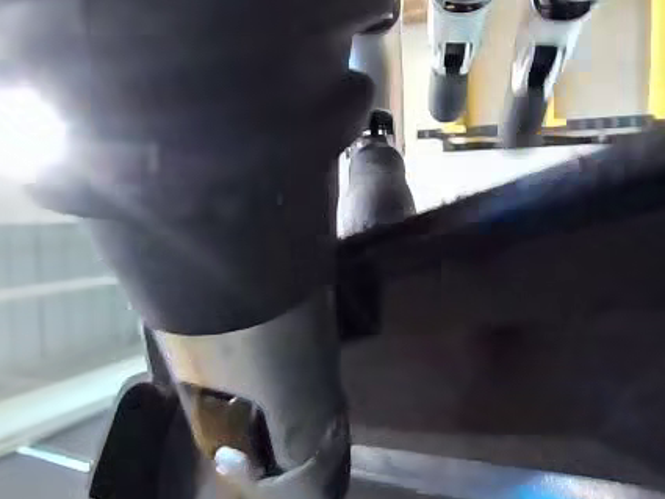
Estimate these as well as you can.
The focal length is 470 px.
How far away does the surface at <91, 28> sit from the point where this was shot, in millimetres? 47 mm
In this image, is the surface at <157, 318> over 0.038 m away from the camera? Yes
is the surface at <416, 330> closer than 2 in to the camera No
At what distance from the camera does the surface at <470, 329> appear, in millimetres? 85 mm
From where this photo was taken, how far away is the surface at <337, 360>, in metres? 0.076 m
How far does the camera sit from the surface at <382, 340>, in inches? 3.7 in
